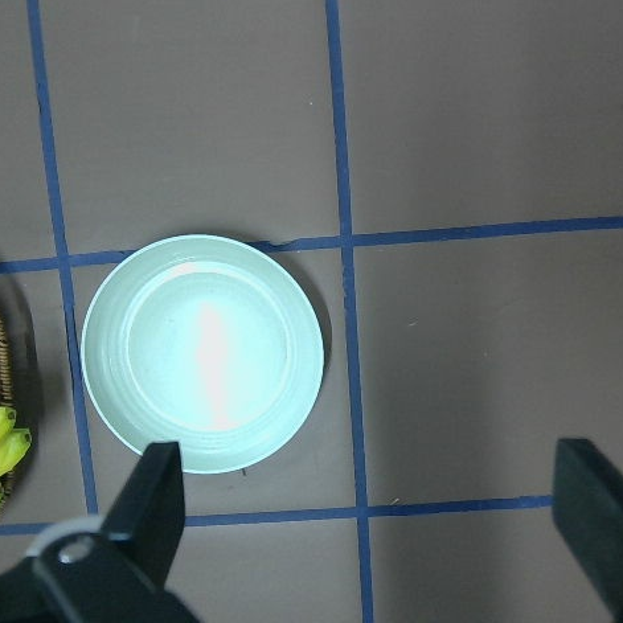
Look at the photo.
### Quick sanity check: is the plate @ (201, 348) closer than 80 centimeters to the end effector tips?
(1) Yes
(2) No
1

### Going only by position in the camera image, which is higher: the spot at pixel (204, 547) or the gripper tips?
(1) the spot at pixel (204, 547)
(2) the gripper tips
2

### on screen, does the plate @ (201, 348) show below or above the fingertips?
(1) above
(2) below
1

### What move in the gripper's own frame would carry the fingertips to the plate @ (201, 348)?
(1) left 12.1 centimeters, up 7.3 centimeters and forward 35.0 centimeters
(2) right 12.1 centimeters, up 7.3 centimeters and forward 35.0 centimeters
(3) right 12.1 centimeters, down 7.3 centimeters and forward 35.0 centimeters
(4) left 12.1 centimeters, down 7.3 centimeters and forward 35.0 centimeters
4

